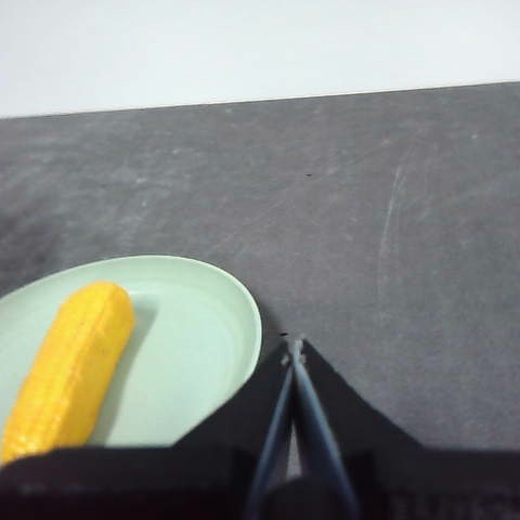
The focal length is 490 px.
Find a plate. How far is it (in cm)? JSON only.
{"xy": [191, 352], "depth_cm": 30.1}
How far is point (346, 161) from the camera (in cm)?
52.8
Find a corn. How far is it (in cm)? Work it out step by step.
Position in the image: (67, 379)
Opposite edges: (34, 363), (104, 393)
Size in the image = sqrt((104 - 34)^2 + (393 - 363)^2) = 76 px
Actual size ≈ 3.9 cm
Depth = focal length * actual size / size in the image = 490 * 3.9 / 76 = 25.1 cm
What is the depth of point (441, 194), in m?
0.446
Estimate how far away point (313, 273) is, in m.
0.365
